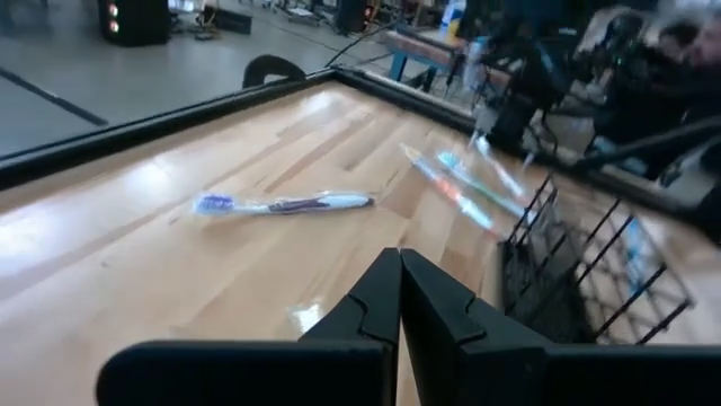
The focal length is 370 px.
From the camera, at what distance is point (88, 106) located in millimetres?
2044

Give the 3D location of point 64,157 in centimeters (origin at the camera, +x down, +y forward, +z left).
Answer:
(-4.2, 30.8, 25.5)

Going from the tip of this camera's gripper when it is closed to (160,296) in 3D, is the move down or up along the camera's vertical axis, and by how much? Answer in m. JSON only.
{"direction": "down", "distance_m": 0.041}

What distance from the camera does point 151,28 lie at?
3137 millimetres

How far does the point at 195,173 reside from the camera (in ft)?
1.191

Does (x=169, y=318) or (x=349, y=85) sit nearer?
(x=169, y=318)

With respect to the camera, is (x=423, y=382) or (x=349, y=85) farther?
(x=349, y=85)

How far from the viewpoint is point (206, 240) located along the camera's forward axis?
29.3 cm

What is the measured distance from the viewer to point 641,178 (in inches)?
28.59

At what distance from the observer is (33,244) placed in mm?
244

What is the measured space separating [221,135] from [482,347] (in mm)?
439

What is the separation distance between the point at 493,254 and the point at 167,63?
326.7cm

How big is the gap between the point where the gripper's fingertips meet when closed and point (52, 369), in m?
0.200

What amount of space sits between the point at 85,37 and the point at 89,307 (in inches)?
142.21

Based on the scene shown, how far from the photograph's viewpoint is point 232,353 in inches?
1.38

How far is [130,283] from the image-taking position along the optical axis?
9.49 inches

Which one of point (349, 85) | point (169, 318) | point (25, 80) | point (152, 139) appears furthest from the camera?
point (25, 80)

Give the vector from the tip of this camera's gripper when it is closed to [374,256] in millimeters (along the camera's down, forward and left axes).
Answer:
(27, 227, -1)

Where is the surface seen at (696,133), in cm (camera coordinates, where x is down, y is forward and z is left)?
(-12.2, 60.8, -56.3)

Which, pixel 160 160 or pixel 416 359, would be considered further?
pixel 160 160

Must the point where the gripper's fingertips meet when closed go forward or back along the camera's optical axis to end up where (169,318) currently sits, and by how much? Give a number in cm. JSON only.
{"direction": "forward", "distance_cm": 12.0}

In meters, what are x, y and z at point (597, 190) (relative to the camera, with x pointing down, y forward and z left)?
(-0.031, 0.693, -0.450)

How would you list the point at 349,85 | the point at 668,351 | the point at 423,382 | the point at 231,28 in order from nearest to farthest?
the point at 668,351, the point at 423,382, the point at 349,85, the point at 231,28

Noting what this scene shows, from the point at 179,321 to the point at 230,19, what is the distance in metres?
4.583

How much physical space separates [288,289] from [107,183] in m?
0.189

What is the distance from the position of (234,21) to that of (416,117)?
415.4 cm

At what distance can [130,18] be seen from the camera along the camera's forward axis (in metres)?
2.948
